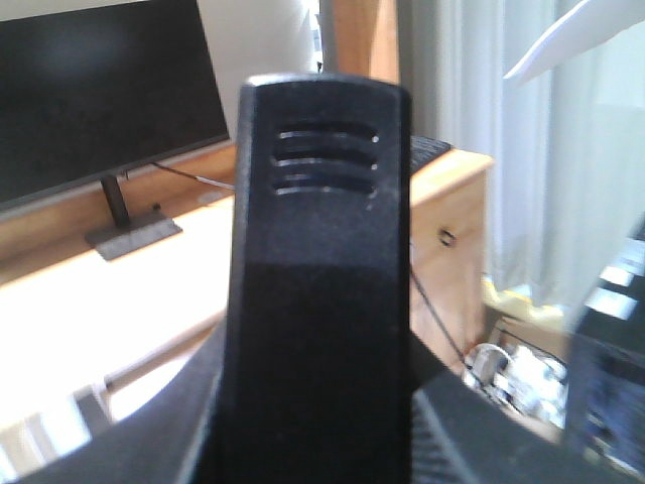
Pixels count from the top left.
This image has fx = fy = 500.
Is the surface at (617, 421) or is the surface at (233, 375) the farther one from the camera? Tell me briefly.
The surface at (617, 421) lies farther out.
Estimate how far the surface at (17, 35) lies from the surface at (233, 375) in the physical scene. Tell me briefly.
It's about 956 millimeters.
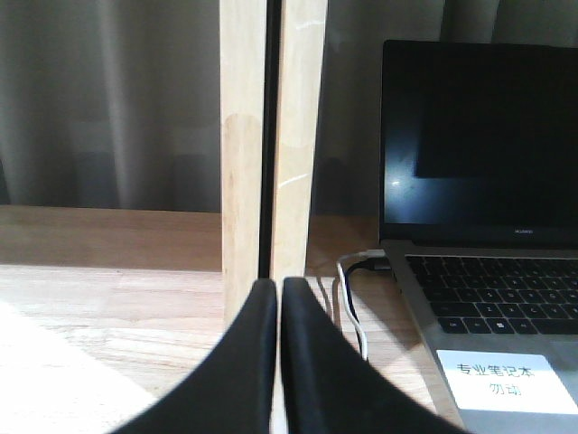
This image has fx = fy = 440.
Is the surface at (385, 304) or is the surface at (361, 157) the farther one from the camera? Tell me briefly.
The surface at (361, 157) lies farther out.
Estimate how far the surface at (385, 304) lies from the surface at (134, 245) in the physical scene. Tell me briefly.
It's about 270 millimeters.
